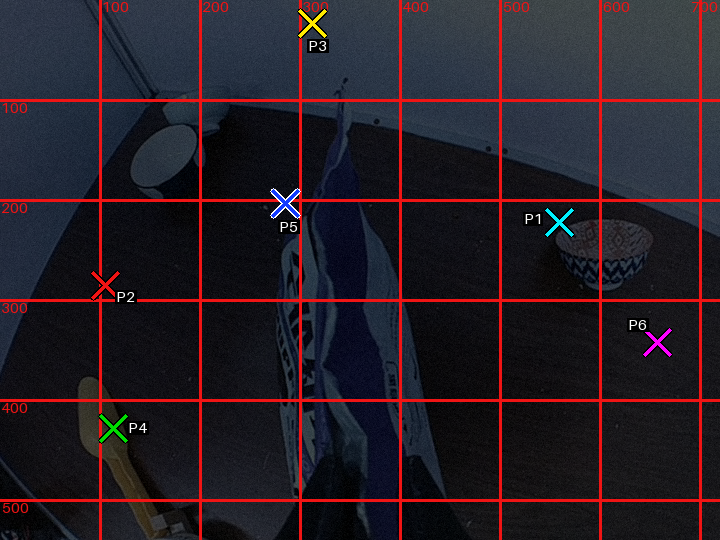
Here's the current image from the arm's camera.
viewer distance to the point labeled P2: 45.8 centimeters
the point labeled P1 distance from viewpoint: 45.0 centimeters
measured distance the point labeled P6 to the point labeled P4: 66.9 centimeters
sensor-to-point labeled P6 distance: 37.3 centimeters
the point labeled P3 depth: 43.6 centimeters
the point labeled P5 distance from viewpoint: 48.8 centimeters
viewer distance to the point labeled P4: 35.5 centimeters
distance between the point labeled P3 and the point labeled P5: 25.0 centimeters
